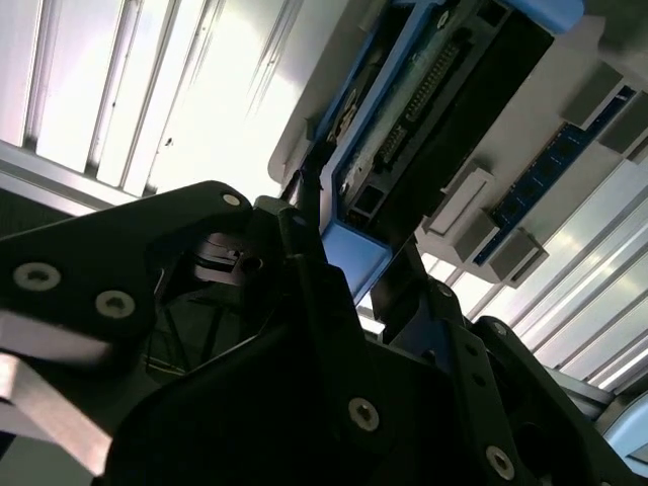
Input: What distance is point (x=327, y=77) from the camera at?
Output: Roughly 245 mm.
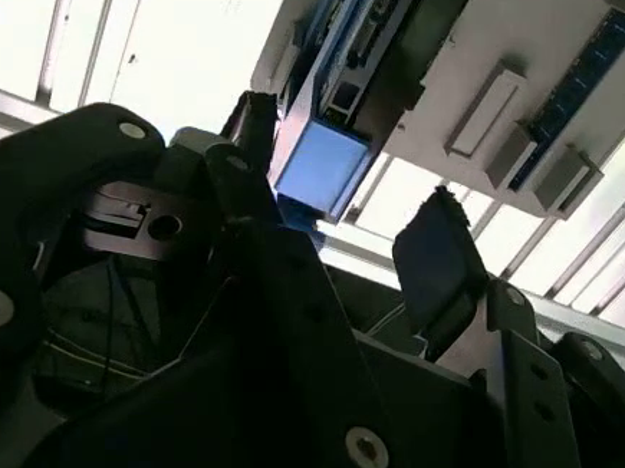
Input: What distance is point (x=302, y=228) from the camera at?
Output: Roughly 184 mm.
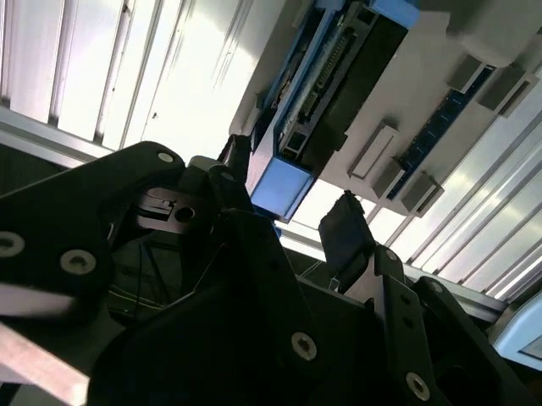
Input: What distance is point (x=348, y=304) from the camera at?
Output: Roughly 91 mm.
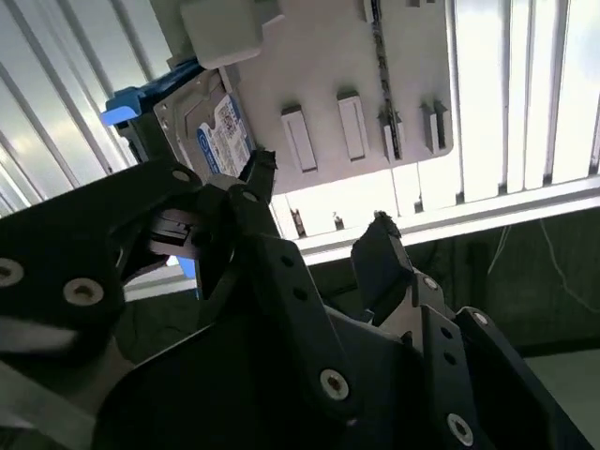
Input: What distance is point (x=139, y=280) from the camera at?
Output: Roughly 427 mm.
